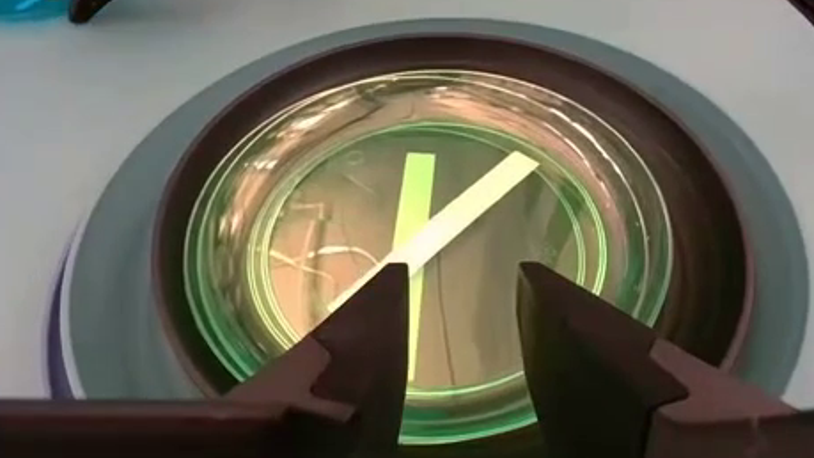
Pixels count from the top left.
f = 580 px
Point to the bright green translucent plate, then give the depth in meters. If something is missing from the image, reply 'unknown'. [421, 251], 0.20 m
